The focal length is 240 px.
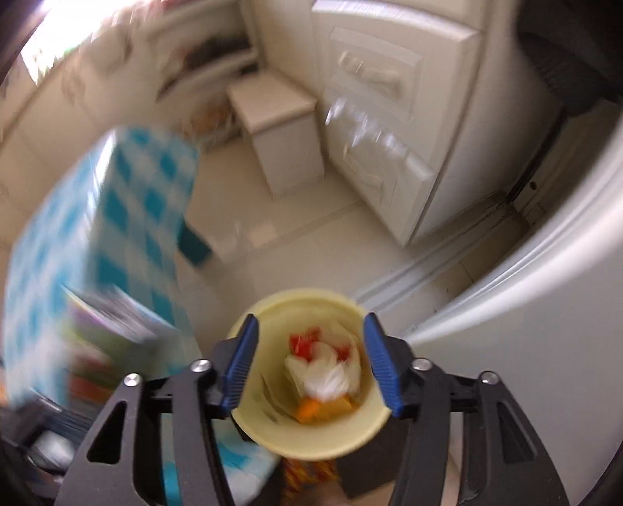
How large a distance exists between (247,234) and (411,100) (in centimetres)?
53.3

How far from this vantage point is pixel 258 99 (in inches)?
20.89

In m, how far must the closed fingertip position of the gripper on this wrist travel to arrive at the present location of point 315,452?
0.21

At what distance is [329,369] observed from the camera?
14.17 inches

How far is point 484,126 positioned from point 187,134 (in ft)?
3.17

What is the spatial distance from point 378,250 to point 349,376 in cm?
33.7

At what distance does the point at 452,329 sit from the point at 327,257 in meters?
0.43

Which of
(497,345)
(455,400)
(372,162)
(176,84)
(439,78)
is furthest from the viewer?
(176,84)

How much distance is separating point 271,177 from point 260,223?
0.440 feet

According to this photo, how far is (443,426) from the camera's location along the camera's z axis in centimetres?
4.6

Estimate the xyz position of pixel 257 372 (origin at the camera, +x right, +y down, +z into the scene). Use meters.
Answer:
(-0.086, 0.175, 0.342)

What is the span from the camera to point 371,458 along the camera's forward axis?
377 millimetres

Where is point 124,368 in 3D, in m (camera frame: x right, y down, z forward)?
(-0.185, 0.106, 0.165)

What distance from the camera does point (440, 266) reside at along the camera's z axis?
22.04 inches

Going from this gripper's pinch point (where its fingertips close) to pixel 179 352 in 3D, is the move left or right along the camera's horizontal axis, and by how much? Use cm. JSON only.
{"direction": "left", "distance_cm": 18.9}

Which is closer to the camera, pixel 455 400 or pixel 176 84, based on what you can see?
pixel 455 400

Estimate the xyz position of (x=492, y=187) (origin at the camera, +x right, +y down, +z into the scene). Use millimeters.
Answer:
(506, -206, 505)

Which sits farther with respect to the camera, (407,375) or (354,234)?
(354,234)

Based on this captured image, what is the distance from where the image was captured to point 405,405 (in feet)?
0.20

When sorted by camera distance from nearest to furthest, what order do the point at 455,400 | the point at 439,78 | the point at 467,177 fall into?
the point at 455,400, the point at 439,78, the point at 467,177

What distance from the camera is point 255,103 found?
1.713ft

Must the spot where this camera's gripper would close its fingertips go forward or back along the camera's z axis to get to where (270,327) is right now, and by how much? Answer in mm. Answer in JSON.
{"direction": "forward", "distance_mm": 200}

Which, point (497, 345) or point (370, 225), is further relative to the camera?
point (370, 225)

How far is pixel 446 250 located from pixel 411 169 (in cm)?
33.6

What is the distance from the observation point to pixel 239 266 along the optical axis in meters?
0.62

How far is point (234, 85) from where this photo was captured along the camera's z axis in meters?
0.61

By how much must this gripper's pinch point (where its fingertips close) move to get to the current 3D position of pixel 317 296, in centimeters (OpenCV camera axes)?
(0.6, 0.7, 16.6)
